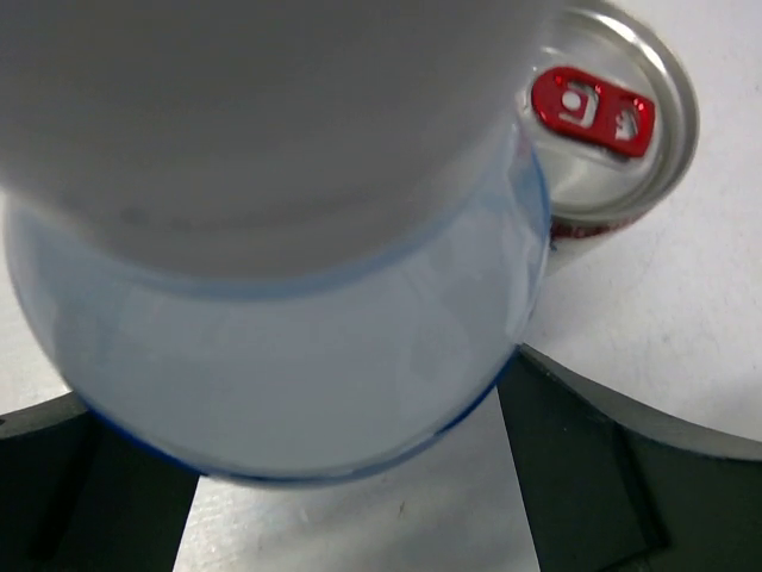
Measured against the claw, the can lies right.
